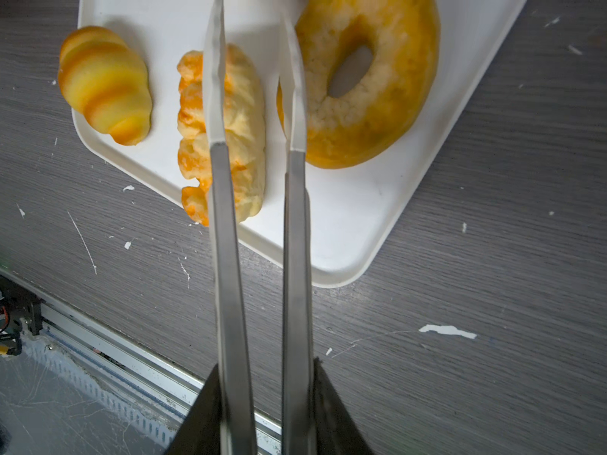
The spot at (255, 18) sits seven inches from the camera.
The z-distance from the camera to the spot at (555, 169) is seven inches.
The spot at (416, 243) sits eight inches from the camera.
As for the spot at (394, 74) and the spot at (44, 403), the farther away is the spot at (44, 403).
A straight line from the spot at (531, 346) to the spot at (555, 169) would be four inches long.
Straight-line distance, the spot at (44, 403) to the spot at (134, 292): thirteen inches.
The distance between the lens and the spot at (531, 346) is seven inches.
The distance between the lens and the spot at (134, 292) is eleven inches.
